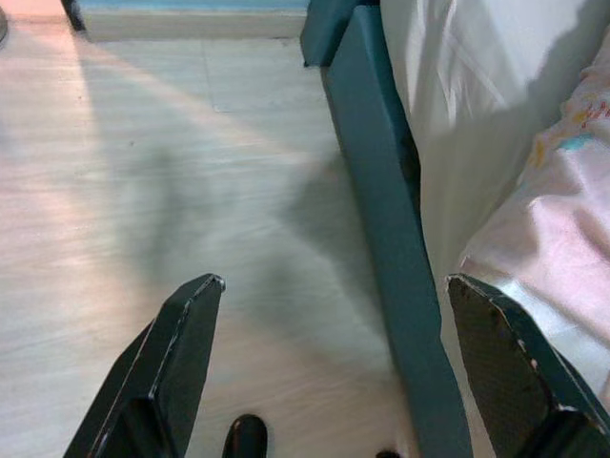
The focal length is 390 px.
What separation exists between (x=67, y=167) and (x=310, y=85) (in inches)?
20.36

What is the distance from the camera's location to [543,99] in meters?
0.393

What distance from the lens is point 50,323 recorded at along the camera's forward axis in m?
0.631

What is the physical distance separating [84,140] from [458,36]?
0.669 m

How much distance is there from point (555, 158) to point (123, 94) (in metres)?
0.777

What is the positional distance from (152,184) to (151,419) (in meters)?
0.736

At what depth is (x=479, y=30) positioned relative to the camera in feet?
1.472

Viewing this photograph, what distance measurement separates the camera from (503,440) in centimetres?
8.1

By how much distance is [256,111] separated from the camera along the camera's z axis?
830mm

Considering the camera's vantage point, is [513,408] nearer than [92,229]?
Yes

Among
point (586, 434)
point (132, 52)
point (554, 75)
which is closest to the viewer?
point (586, 434)

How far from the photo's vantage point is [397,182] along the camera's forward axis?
0.684 metres

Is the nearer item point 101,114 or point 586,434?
point 586,434

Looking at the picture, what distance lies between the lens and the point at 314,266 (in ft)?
2.558

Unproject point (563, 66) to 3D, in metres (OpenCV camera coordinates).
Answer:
(0.263, -0.163, 0.397)

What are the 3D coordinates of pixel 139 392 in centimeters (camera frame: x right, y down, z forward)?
(-2.9, 2.9, 6.7)

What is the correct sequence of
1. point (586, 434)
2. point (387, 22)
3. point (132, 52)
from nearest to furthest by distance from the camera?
point (586, 434) → point (387, 22) → point (132, 52)

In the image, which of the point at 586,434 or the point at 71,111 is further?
the point at 71,111

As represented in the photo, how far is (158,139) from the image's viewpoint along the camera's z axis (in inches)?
30.51

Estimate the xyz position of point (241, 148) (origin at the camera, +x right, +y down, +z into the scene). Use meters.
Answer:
(-0.136, -0.160, 0.805)

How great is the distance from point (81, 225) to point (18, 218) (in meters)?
0.099

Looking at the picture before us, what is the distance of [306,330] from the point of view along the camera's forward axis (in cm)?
74.2

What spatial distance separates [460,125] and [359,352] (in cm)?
47.1
